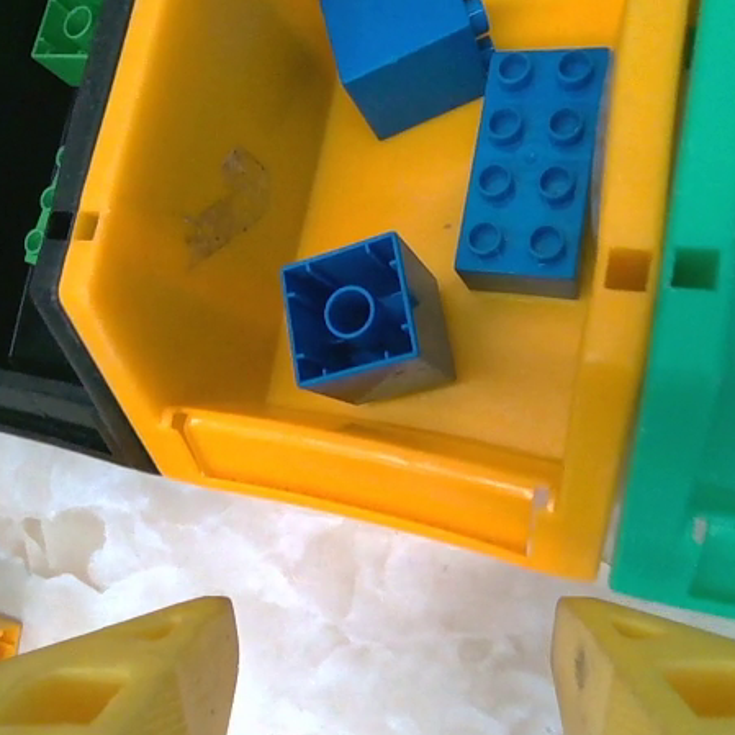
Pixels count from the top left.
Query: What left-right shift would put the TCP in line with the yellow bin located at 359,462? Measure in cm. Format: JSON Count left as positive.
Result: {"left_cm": 0.8}
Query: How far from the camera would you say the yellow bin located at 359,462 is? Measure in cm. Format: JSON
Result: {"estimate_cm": 15.0}
